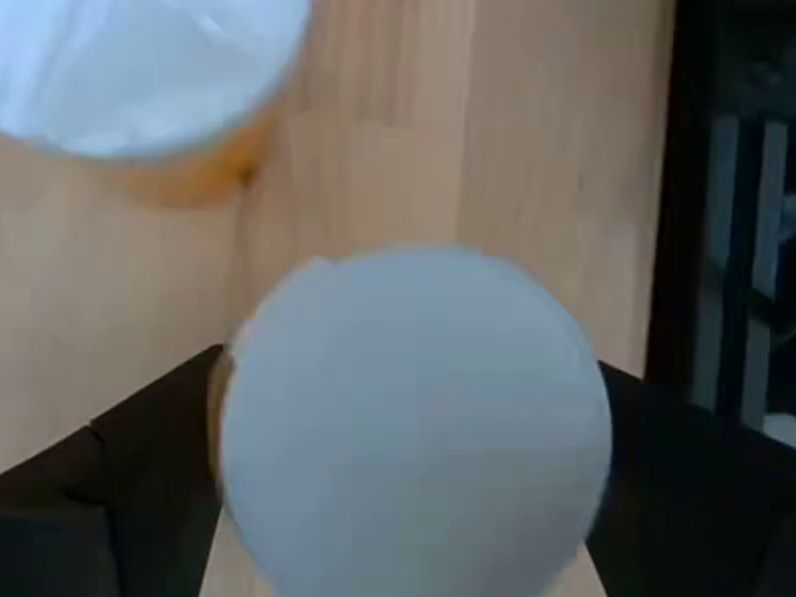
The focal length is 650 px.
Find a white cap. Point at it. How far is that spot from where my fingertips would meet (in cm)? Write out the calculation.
Where the fingertips would meet: at (386, 383), depth ≈ 11.0 cm
White cap: at (415, 425), depth ≈ 7.4 cm
Forward = object depth − fingertip depth = 7.4 − 11.0 = -3.6 cm
Right of the fingertips ≈ 0.0 cm
Down from the fingertips ≈ -0.1 cm
Straight-line distance = √(forward² + right² + down²) = √((-3.6)² + 0.0² + (-0.1)²) = 3.6 cm
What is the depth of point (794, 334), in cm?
14.6
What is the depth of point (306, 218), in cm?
14.3
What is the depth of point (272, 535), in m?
0.073
